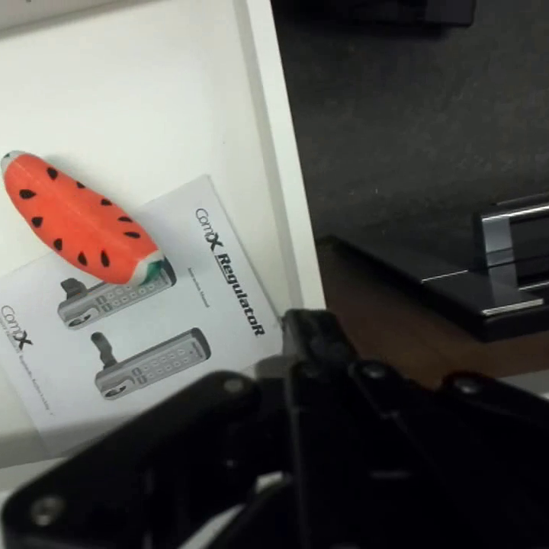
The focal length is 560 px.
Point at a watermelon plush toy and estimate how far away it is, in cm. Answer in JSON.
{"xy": [81, 223], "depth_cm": 38.4}
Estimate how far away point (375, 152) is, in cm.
111.1
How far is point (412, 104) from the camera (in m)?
1.093
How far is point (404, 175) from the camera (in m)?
1.115
